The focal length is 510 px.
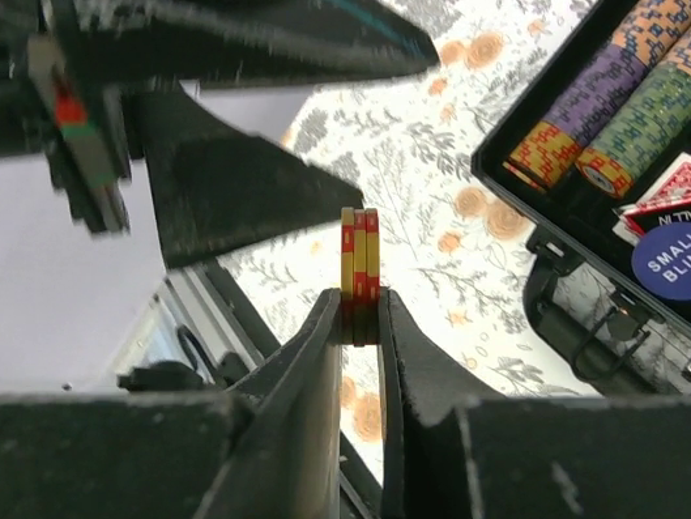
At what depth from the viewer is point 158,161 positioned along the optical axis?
199mm

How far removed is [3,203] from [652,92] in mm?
643

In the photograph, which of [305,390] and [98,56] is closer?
[305,390]

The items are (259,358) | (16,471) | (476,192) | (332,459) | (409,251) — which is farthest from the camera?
(259,358)

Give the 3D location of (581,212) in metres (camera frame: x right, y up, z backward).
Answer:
(0.166, 0.033, -0.351)

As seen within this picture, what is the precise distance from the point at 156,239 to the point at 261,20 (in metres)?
0.639

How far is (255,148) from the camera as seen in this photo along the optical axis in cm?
20.8

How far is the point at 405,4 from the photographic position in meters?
0.584

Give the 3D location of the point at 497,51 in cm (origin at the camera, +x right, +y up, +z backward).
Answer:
(14.3, 19.7, -47.0)

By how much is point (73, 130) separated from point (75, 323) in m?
0.667

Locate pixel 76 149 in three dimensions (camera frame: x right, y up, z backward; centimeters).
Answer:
(-6.6, 2.7, -12.7)

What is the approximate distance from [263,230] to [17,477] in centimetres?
16.7

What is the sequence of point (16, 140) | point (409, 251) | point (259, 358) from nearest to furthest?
1. point (16, 140)
2. point (409, 251)
3. point (259, 358)

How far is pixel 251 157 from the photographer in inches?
8.11

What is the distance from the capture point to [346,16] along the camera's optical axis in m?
0.126

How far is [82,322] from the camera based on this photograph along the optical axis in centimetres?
71.2

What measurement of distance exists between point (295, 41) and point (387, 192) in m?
0.398

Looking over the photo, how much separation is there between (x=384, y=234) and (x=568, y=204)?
0.598 ft

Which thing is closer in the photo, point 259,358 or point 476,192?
point 476,192

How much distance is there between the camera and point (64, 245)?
646mm

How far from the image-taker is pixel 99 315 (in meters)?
0.720

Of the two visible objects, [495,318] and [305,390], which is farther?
[495,318]

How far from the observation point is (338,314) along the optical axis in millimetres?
124
